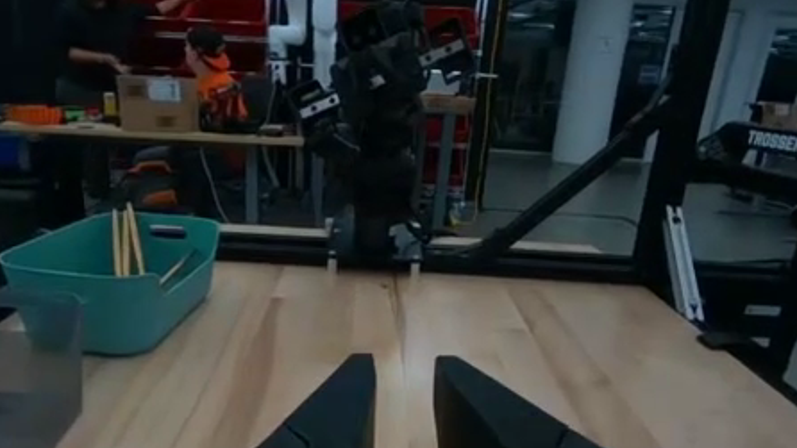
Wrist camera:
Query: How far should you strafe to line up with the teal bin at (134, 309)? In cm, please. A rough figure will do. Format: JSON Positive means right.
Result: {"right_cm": -20}
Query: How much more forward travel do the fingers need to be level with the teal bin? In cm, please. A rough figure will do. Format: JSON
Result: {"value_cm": 35}
